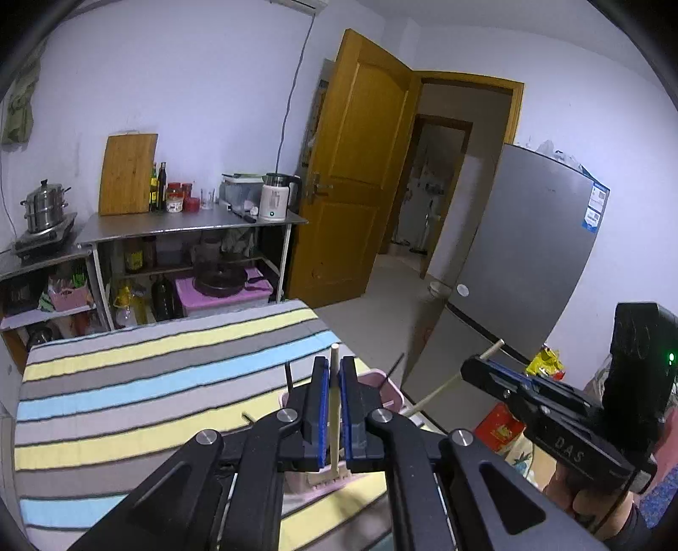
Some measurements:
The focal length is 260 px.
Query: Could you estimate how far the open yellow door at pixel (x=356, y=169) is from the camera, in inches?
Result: 60.4 inches.
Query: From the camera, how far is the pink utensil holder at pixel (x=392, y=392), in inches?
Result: 12.7 inches.
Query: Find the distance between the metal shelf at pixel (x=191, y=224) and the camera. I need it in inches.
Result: 40.2 inches.
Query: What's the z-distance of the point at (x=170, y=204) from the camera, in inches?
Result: 44.1 inches.
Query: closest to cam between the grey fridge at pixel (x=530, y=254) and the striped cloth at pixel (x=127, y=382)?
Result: The striped cloth.
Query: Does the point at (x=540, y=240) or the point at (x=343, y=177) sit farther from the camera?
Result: The point at (x=343, y=177).
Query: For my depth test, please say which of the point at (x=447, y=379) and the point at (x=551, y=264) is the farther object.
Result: The point at (x=447, y=379).
